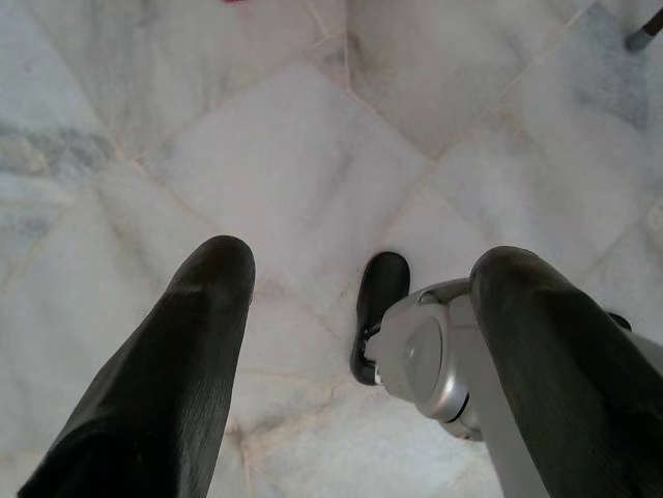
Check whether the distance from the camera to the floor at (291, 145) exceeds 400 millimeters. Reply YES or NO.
YES

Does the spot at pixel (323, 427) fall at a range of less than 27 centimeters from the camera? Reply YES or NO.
NO

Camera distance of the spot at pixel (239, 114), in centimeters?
63.9

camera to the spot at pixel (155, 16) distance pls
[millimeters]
643

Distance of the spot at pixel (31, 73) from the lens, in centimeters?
65.2

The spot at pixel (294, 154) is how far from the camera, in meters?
0.637

